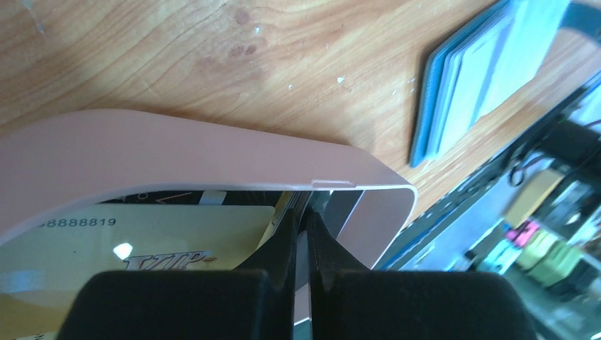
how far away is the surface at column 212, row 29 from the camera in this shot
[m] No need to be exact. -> 0.09 meters
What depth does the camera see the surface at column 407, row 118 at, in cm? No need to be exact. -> 20 centimeters
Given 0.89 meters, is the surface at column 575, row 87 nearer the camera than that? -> yes
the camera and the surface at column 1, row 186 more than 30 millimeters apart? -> yes
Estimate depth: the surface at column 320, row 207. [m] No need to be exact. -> 0.14 meters
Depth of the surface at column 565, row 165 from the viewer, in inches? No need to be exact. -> 18 inches
